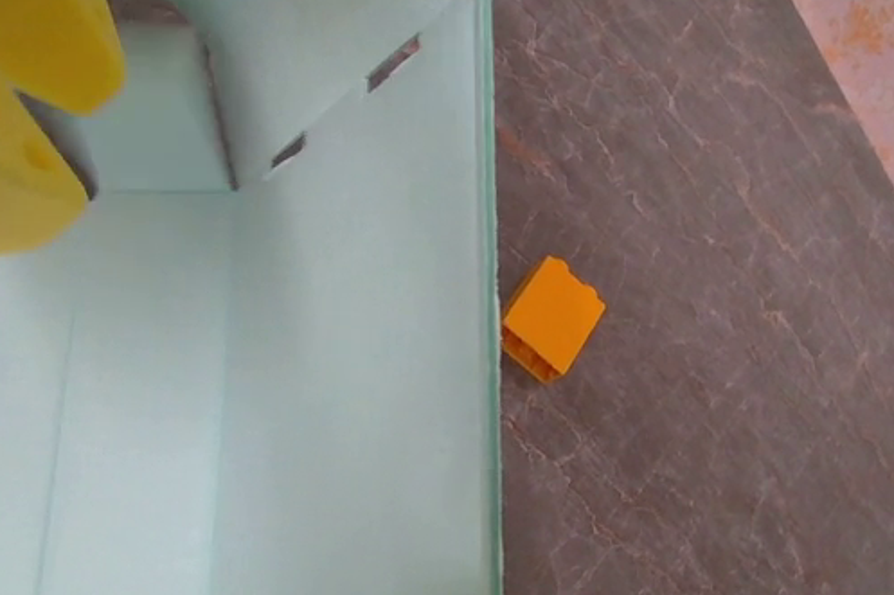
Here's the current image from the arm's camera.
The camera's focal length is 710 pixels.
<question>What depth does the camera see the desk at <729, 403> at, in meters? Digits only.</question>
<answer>0.32</answer>
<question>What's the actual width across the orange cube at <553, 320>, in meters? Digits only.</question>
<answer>0.03</answer>
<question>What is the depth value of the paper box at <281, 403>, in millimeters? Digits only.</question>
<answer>159</answer>
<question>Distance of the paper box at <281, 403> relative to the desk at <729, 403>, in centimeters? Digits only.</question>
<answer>22</answer>
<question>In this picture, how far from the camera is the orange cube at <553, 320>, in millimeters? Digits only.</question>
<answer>270</answer>
